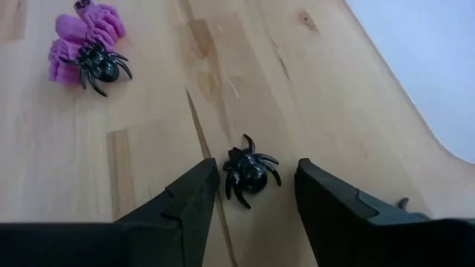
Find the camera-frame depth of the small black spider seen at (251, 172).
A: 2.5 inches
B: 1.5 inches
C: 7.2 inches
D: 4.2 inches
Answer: D
